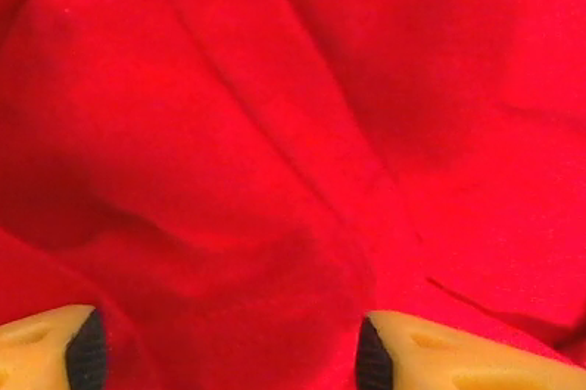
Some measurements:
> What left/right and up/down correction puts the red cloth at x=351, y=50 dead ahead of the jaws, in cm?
2.4 centimeters to the right and 3.5 centimeters up
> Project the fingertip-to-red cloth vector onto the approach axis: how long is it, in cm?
approx. 4.1 centimeters
